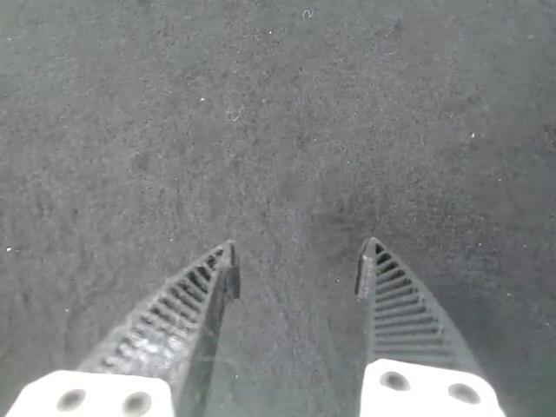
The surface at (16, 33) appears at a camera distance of 229 mm.
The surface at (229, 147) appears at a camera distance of 186 mm.
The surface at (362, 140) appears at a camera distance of 174 mm.
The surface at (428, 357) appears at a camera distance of 88 mm.
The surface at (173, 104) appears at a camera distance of 197 mm.
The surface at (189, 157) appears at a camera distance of 189 mm.
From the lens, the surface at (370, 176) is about 170 mm away.
